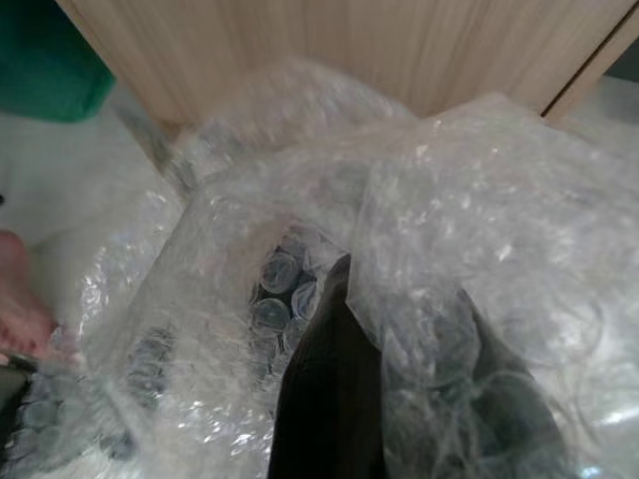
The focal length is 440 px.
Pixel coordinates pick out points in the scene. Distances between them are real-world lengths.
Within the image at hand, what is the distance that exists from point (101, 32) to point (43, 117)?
461 millimetres

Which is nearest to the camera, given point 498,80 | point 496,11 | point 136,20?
point 496,11

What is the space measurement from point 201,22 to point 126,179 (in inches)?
18.60

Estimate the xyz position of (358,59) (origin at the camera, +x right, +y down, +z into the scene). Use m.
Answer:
(0.039, -0.180, 0.436)

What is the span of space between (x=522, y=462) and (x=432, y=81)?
40.4 centimetres

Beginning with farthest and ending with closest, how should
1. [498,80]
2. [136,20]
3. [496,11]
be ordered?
[136,20], [498,80], [496,11]

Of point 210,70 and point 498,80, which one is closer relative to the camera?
point 498,80

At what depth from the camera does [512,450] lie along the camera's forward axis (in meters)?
0.10

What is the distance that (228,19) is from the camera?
431mm

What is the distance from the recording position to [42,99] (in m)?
0.82

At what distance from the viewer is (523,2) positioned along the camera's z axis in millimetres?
323

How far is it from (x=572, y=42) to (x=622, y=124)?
25.36 inches

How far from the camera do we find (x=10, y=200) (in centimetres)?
84.9

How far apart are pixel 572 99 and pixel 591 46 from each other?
6.8cm

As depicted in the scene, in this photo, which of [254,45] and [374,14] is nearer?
[374,14]

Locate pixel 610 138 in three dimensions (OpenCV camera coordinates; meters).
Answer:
(0.564, -0.197, 0.846)

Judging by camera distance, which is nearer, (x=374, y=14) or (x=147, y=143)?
(x=374, y=14)

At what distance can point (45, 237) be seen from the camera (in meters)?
0.82

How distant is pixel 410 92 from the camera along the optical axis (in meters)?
0.47

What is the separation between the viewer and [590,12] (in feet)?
1.03

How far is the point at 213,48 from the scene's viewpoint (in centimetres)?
48.6

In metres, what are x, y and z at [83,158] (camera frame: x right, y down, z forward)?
(-0.464, -0.159, 0.854)

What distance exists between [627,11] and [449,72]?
5.68 inches
